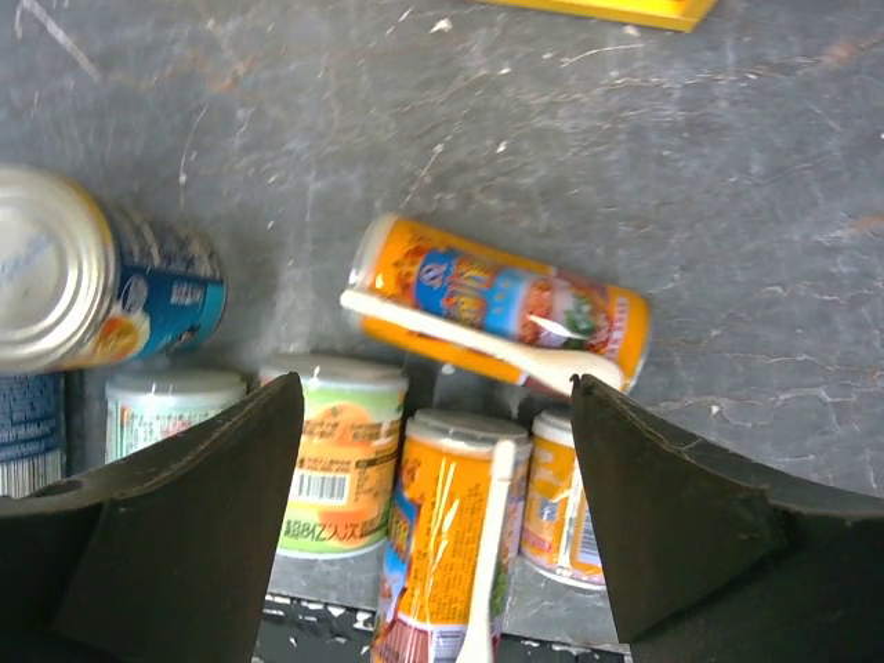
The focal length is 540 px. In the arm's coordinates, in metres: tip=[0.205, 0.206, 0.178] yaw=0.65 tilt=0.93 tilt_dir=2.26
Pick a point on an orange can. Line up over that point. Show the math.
Orange can: pixel (560, 549)
Spot straight below the gripper: (452, 372)
Error right in the image ≈ 0.054 m
Error up in the image ≈ -0.083 m
Image right, in the arm's axes = (cos(yaw), sin(yaw)) = (cos(0.65), sin(0.65)) = (0.796, 0.605)
Image up, in the arm's axes = (-sin(yaw), cos(yaw)) = (-0.605, 0.796)
Move = error right × image right + error up × image up = 0.054 × (0.796, 0.605) + (-0.083) × (-0.605, 0.796) = (0.093, -0.033) m
Goal = tip + move = (0.205, 0.206) + (0.093, -0.033) = (0.298, 0.173) m
Distance to move = √(0.093² + (-0.033)²) = 0.099 m
Already lined up (within 0.02 m)? 0.099 ≥ 0.02, so no
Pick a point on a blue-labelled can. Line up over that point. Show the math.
Blue-labelled can: pixel (105, 283)
Spot straight below the gripper: (452, 372)
Error right in the image ≈ -0.134 m
Error up in the image ≈ 0.039 m
Image right, in the arm's axes = (cos(yaw), sin(yaw)) = (cos(0.65), sin(0.65)) = (0.796, 0.605)
Image up, in the arm's axes = (-sin(yaw), cos(yaw)) = (-0.605, 0.796)
Move = error right × image right + error up × image up = -0.134 × (0.796, 0.605) + 0.039 × (-0.605, 0.796) = (-0.130, -0.050) m
Goal = tip + move = (0.205, 0.206) + (-0.130, -0.050) = (0.075, 0.156) m
Distance to move = √((-0.130)² + (-0.050)²) = 0.139 m
Already lined up (within 0.02 m)? 0.139 ≥ 0.02, so no
